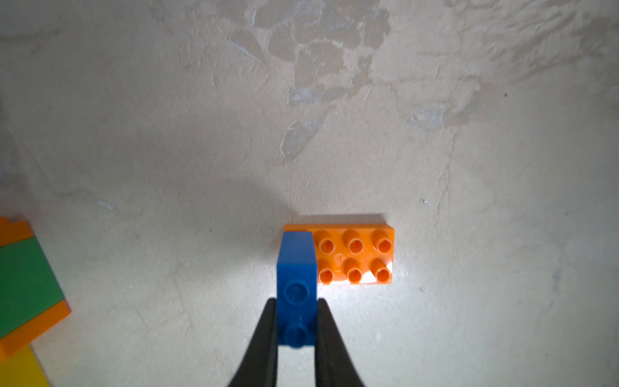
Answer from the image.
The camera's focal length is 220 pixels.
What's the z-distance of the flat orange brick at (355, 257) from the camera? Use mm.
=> 125
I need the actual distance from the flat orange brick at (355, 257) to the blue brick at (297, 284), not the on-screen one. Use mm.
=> 51
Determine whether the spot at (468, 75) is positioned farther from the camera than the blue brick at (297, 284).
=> yes
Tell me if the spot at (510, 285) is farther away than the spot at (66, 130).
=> yes
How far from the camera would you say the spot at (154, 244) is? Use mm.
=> 124
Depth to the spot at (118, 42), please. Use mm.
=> 112
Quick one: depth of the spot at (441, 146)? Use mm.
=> 124
